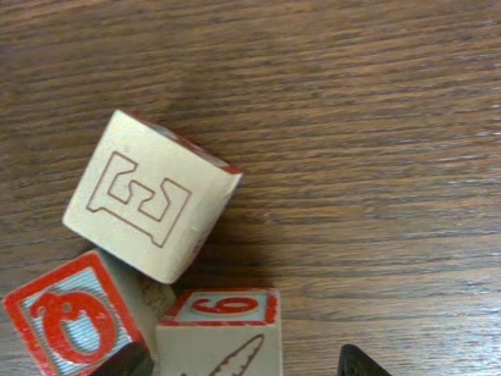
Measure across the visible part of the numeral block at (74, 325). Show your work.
Physical span ≈ 3.3 cm
Opposite edges: (29, 350), (148, 286)
Span in the image = √((148 − 29)² + (350 − 286)²) = 135 px
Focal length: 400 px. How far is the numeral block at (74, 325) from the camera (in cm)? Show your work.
Distance from the camera = focal length × physical span ÷ span in the image = 400 × 3.3 ÷ 135 = 9.8 cm
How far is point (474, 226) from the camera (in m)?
0.114
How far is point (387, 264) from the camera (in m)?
0.118
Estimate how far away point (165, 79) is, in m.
0.118
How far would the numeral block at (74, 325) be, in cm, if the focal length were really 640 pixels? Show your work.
Distance from the camera = focal length × physical span ÷ span in the image = 640 × 3.3 ÷ 135 = 15.6 cm
